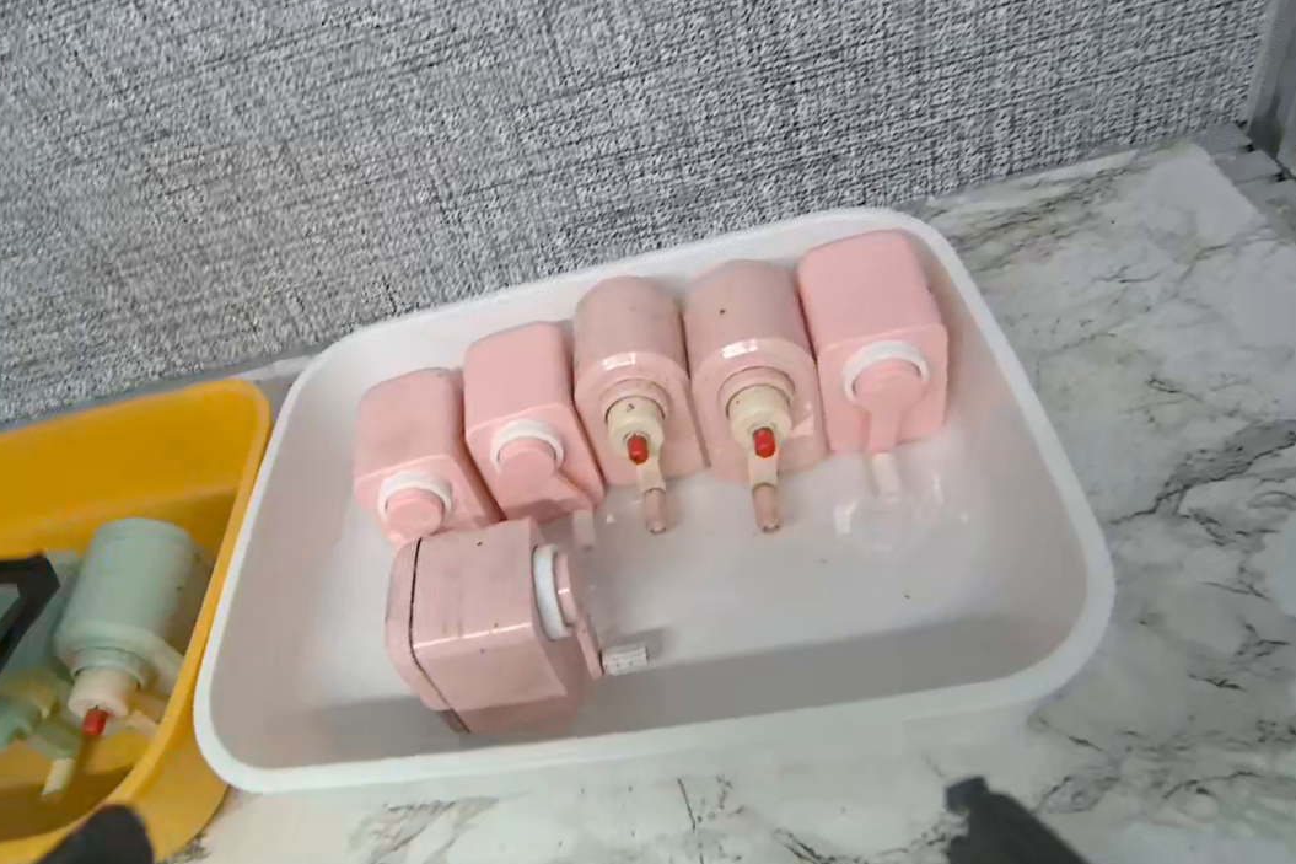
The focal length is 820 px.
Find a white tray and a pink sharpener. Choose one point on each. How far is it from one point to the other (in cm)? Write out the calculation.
White tray: at (876, 617), depth ~ 35.5 cm
Pink sharpener: at (491, 638), depth ~ 31.9 cm
Difference across the image ~ 16.3 cm
Depth difference = 35.5 - 31.9 = 3.6 cm
Total distance = sqrt(difference across the image**2 + depth difference**2) = sqrt(16.3**2 + 3.6**2) = 16.7 cm
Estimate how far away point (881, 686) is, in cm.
33.6
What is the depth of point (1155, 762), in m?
0.293
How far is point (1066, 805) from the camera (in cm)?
29.3
